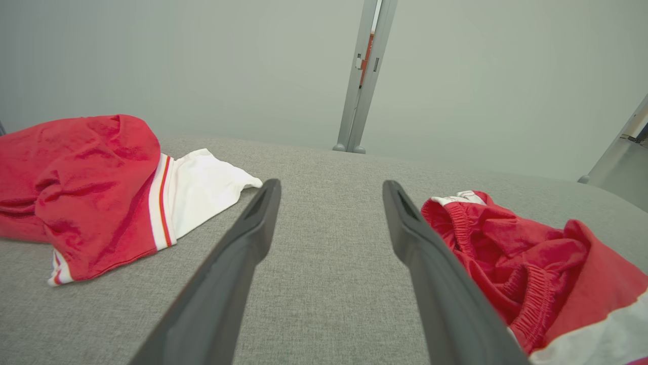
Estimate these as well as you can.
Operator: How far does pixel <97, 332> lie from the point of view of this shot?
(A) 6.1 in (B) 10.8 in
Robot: A
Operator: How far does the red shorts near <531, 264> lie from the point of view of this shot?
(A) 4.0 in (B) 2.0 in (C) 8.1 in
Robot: C
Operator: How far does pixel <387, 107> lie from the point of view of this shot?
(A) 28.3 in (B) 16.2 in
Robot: A
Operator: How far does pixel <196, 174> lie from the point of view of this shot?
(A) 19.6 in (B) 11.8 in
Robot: B
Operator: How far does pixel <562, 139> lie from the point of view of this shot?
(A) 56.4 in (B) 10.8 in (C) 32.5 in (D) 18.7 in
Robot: C
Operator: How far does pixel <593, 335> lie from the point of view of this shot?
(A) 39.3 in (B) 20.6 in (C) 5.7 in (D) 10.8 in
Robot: C
